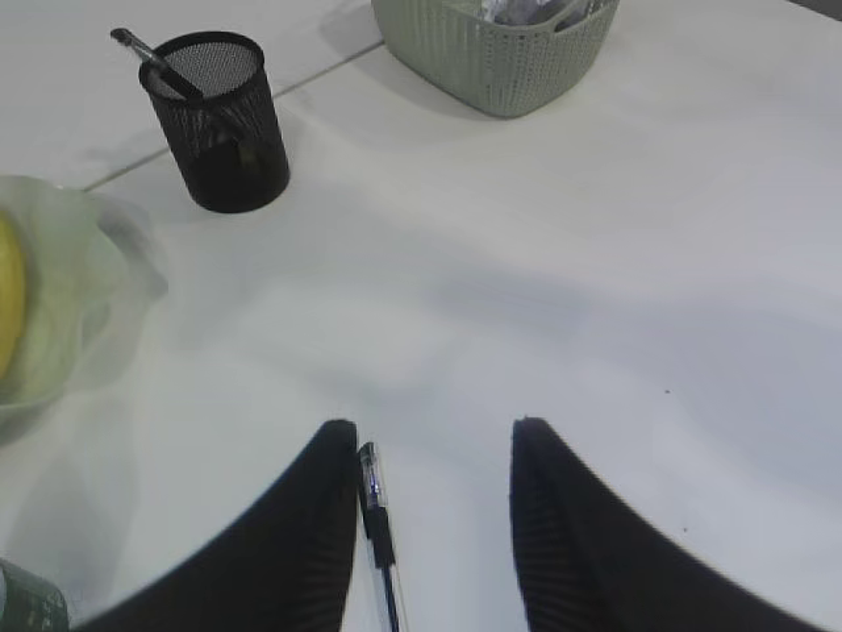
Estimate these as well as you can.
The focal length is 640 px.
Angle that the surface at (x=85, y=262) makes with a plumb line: 30 degrees
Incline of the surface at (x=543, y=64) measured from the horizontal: 79 degrees
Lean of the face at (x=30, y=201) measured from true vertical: 41 degrees
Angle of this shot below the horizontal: 54 degrees
